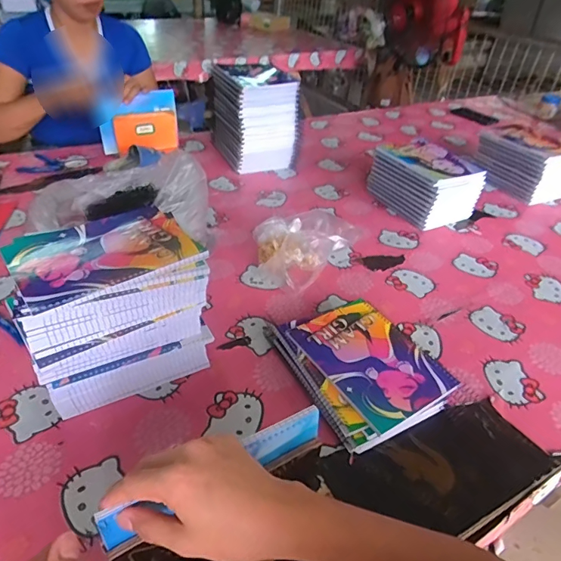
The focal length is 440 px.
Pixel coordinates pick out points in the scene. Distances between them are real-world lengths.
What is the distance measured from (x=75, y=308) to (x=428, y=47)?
2.38m

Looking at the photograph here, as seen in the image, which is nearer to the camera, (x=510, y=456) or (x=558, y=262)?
(x=510, y=456)

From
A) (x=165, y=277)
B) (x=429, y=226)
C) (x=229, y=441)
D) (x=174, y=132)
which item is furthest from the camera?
(x=174, y=132)

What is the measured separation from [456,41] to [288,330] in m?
2.10

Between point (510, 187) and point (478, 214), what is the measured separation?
0.16 m

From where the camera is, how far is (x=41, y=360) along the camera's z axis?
0.47 m

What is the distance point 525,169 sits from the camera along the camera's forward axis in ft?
3.66

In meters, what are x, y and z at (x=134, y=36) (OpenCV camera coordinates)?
(-0.460, -0.770, 1.383)

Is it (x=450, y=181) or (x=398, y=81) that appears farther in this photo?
(x=398, y=81)

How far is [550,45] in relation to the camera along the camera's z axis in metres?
1.83

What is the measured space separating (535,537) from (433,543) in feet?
4.52

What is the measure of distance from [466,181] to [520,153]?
1.018ft

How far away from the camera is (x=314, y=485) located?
0.51m

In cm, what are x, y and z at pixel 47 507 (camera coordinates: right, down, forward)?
(-25.0, 24.3, 46.9)

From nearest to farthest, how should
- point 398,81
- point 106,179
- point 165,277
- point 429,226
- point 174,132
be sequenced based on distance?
point 165,277 → point 106,179 → point 429,226 → point 174,132 → point 398,81

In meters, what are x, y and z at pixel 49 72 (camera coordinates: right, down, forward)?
(-0.637, -0.573, 1.209)

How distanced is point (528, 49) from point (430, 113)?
625 millimetres

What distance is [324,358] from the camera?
1.988 feet

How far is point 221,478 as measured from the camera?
304mm

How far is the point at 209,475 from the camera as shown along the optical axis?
0.992ft

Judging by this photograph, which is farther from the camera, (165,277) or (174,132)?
(174,132)

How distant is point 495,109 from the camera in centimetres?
185.5

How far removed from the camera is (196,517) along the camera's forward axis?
292mm
